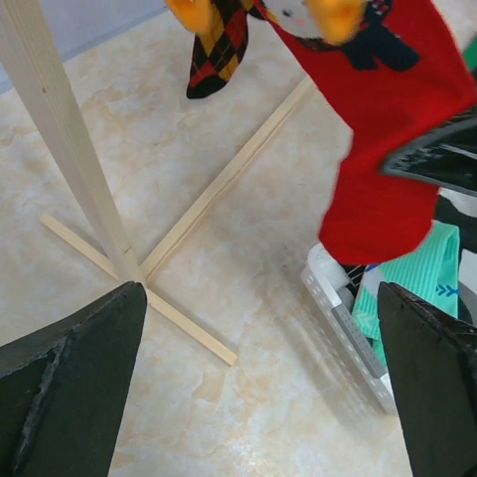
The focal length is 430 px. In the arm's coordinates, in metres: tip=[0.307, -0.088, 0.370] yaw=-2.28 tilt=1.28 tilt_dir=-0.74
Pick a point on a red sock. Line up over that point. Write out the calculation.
Red sock: pixel (394, 81)
Where the gripper would land: (223, 384)
Offset right in the image ~ 0.077 m
Offset up in the image ~ 0.130 m
Image right, in the arm's axes = (cos(yaw), sin(yaw)) = (cos(-2.28), sin(-2.28)) = (-0.651, -0.759)
Image up, in the arm's axes = (-sin(yaw), cos(yaw)) = (0.759, -0.651)
Move = offset right * image right + offset up * image up = 0.077 * (-0.651, -0.759) + 0.130 * (0.759, -0.651) = (0.049, -0.143) m
Target = tip + move = (0.307, -0.088) + (0.049, -0.143) = (0.356, -0.231) m
Length of the move = sqrt(0.049**2 + (-0.143)**2) = 0.151 m
Lined up already (within 0.02 m)? 0.151 >= 0.02, so no
